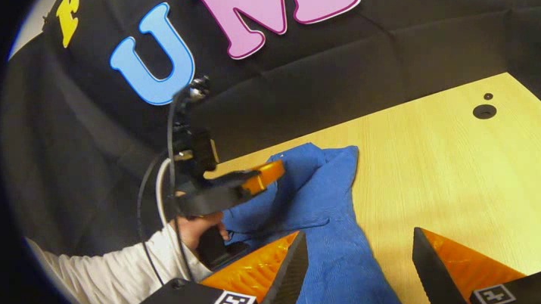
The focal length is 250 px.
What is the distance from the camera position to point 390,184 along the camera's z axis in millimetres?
398

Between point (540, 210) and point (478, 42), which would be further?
point (478, 42)

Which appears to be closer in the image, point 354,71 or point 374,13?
point 374,13

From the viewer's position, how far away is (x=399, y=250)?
28.6cm

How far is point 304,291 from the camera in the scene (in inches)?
12.52

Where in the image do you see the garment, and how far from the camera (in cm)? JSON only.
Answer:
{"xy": [332, 300], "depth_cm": 28.0}

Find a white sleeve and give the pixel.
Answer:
(106,277)

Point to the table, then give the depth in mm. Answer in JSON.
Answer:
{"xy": [507, 187], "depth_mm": 225}

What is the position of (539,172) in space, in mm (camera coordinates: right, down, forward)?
(392, 48, 192)

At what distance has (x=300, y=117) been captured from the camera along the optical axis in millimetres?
698

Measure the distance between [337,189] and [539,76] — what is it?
2.274 feet

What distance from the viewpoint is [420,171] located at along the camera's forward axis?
0.374 metres

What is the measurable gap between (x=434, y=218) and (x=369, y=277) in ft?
0.460

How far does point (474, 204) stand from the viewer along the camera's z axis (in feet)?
0.825

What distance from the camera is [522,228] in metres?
0.170

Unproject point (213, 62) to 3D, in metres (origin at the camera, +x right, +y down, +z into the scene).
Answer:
(-0.173, -0.270, 0.623)

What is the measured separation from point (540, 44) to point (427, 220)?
0.626m

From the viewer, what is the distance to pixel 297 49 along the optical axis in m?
0.531

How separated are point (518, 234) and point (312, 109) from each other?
1.951 feet
